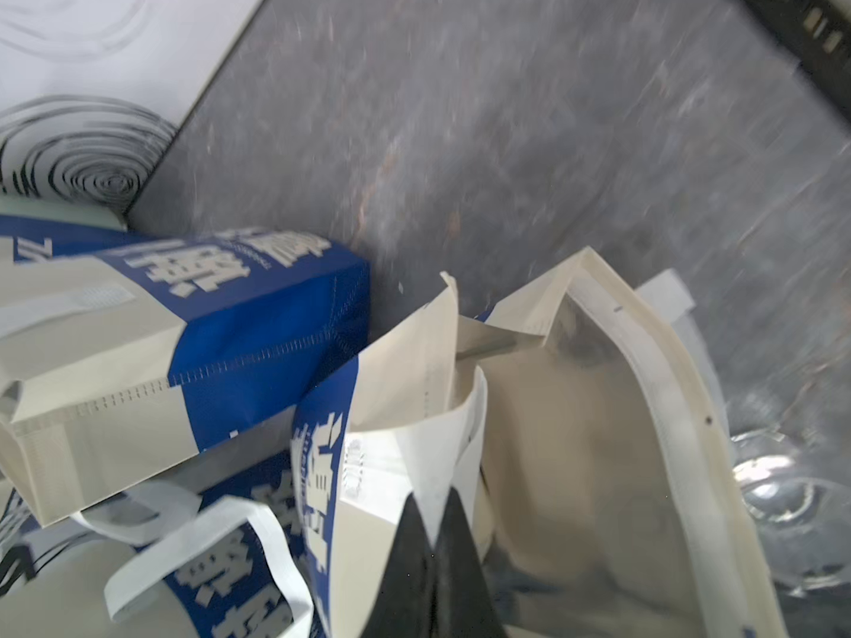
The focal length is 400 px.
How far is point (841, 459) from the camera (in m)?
0.260
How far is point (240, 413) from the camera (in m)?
0.318
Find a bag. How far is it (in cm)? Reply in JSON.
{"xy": [101, 362], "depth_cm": 22.8}
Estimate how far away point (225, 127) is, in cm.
54.1
